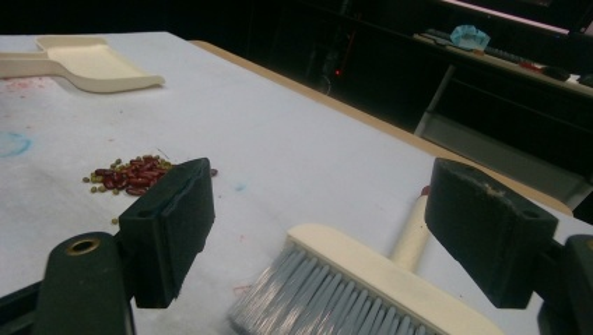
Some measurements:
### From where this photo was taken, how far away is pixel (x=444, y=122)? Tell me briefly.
Relative to the camera, pixel (x=444, y=122) sits at a depth of 164.7cm.

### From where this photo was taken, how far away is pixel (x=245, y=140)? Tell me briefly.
Relative to the camera, pixel (x=245, y=140) sits at a depth of 35.6cm.

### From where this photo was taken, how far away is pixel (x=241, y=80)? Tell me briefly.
Relative to the camera, pixel (x=241, y=80) sits at a depth of 51.5cm.

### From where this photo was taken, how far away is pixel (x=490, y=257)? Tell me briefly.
Relative to the camera, pixel (x=490, y=257) sits at a depth of 7.3cm.

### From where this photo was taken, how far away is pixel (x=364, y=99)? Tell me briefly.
Relative to the camera, pixel (x=364, y=99) sits at a depth of 197.2cm.

